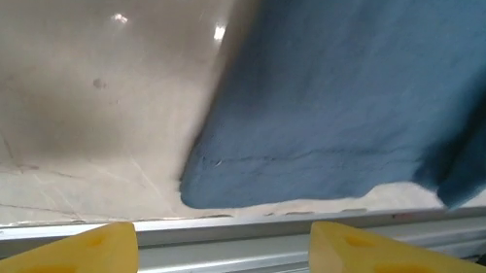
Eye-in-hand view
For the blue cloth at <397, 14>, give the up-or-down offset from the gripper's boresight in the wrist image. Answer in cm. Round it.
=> Move 5 centimeters up.
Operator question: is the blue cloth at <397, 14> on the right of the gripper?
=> Yes.
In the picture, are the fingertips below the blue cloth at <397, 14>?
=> Yes.
